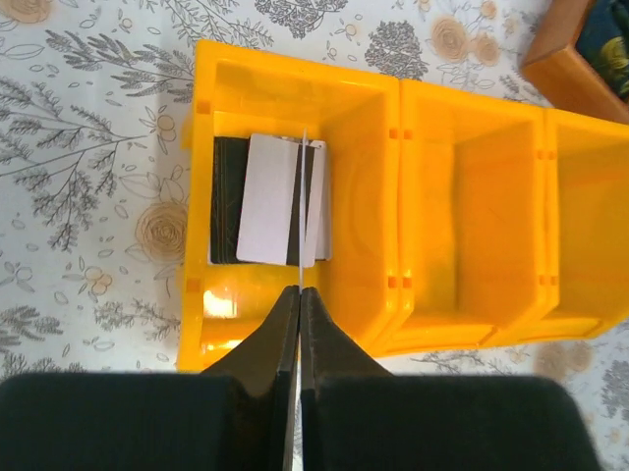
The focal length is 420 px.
Work out how far the spot at (39, 86) is from the camera's viewpoint.
Answer:
About 0.251 metres.
Is the spot at (306, 53) located more distant from the camera compared to the spot at (595, 304)?
Answer:
No.
Which is the more distant of the spot at (242, 183) and the spot at (513, 45)?
Answer:
The spot at (513, 45).
Camera distance of the spot at (143, 238)?
Answer:
About 0.270 metres.
what depth is the spot at (83, 176) at
Answer:
About 0.258 metres.
How far are the spot at (306, 53) and the spot at (83, 176) from each other?
Answer:
About 0.179 metres.
Distance from the spot at (595, 304) to the spot at (242, 183)?
Answer:
About 0.322 metres.
